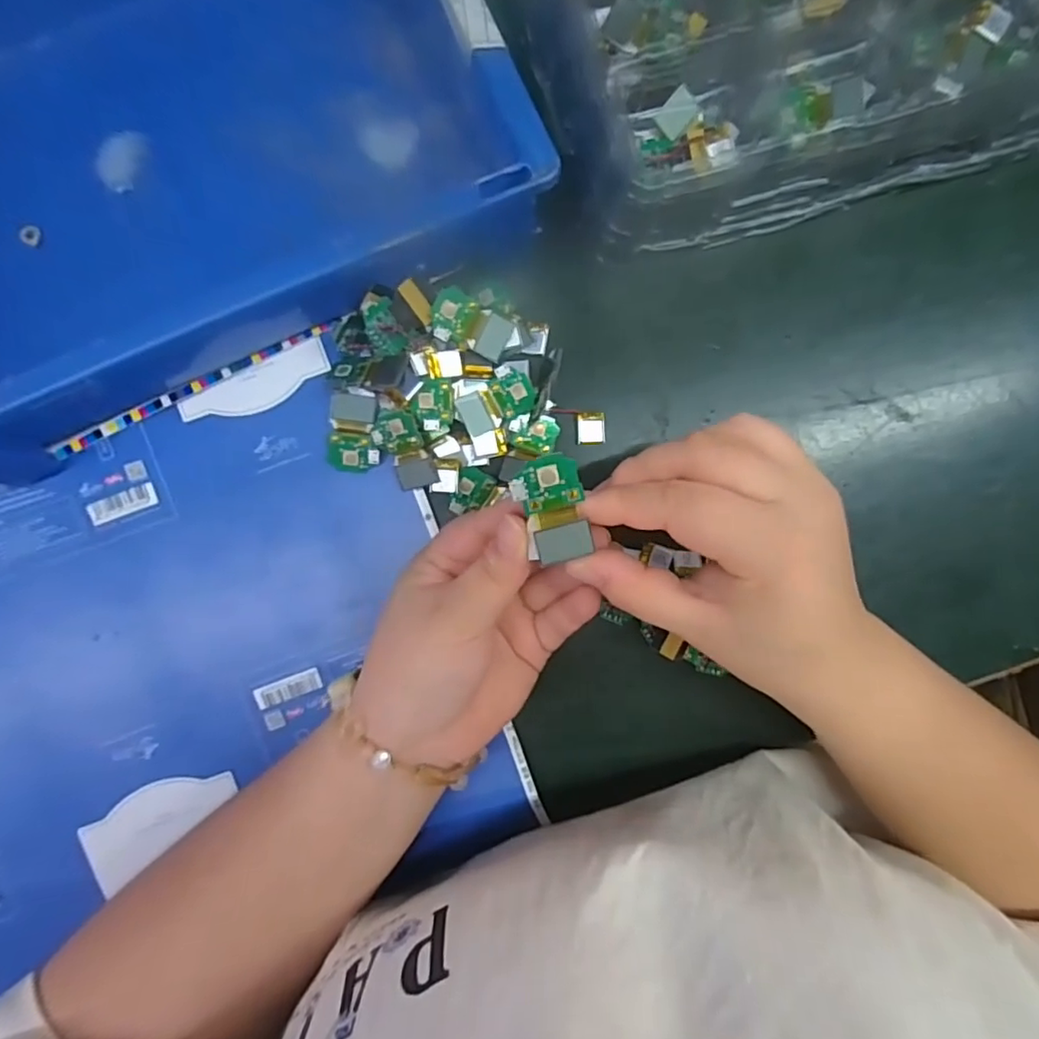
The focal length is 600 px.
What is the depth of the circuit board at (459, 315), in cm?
29.4
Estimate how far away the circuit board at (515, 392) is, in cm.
30.1
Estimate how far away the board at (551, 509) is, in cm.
21.7
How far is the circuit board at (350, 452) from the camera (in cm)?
30.1
